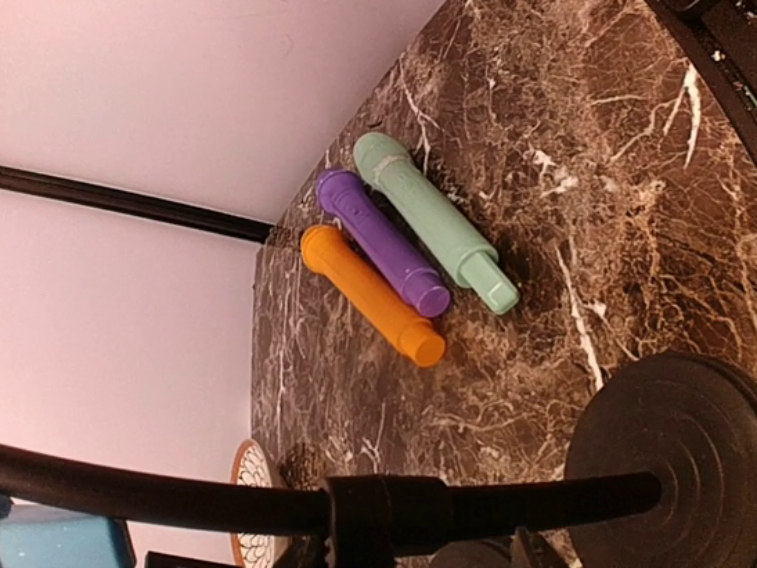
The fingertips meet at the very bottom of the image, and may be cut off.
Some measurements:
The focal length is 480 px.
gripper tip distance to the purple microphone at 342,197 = 0.377 m
